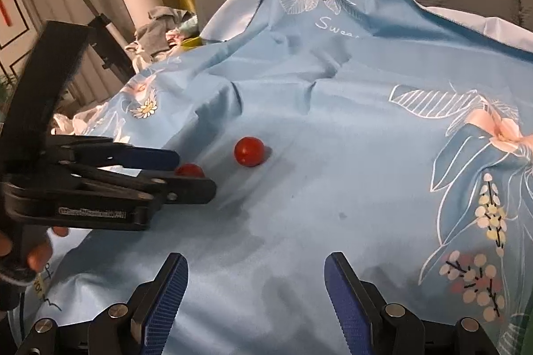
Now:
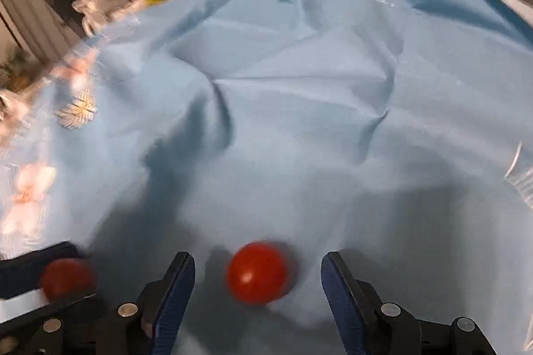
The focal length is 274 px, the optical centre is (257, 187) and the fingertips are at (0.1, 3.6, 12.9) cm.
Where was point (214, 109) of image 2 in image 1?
[232, 94]
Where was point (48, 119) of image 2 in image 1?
[123, 114]
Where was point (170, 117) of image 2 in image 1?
[209, 97]
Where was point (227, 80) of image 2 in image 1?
[239, 81]
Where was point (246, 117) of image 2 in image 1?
[249, 98]
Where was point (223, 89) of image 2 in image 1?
[237, 85]
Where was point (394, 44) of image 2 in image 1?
[343, 57]
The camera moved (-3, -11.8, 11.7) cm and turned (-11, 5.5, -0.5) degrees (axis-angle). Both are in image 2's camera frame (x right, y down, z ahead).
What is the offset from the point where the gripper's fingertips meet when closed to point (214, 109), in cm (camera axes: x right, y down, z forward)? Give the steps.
Same point in image 1: (232, 94)
Lens distortion: small
With the camera's turn undone = (232, 94) rotated by (11, -5.5, 0.5) degrees = (203, 28)
Parallax in y = 28 − 109 = -81 px
Pixels from centre = 28 − 187 = -159 px
Depth = (focal length × move down − pixels from centre × move ahead) ÷ parallax = (274 × (-11.8) − (-159) × 11.7) ÷ (-81) = (-3233.2 − (-1860.3)) ÷ (-81) = -1372.9 ÷ (-81) = 16.9 cm
Right of the camera ≈ -2.8 cm
Down from the camera ≈ -5.0 cm
Offset = (right, down, depth) − fingertips = (-2.8, -5.0, 16.9) − (0.1, 3.6, 12.9) = (-2.9, -8.6, 4.0) cm
Is that point where the fingertips would close? no
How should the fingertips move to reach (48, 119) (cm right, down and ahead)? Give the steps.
Same point in image 1: (123, 114)
Lens distortion: significant, but it mostly cancels in the depth
With the camera's turn undone = (123, 114) rotated by (11, -5.5, 0.5) degrees = (77, 46)
Parallax in y = 46 − 119 = -73 px
Pixels from centre = 46 − 187 = -141 px
Depth = (focal length × move down − pixels from centre × move ahead) ÷ parallax = (274 × (-11.8) − (-141) × 11.7) ÷ (-73) = (-3233.2 − (-1649.7)) ÷ (-73) = -1583.5 ÷ (-73) = 21.7 cm
Right of the camera ≈ -21.7 cm
Down from the camera ≈ -7.0 cm
Offset = (right, down, depth) − fingertips = (-21.7, -7.0, 21.7) − (0.1, 3.6, 12.9) = (-21.8, -10.6, 8.8) cm
Is that point where the fingertips would close? no
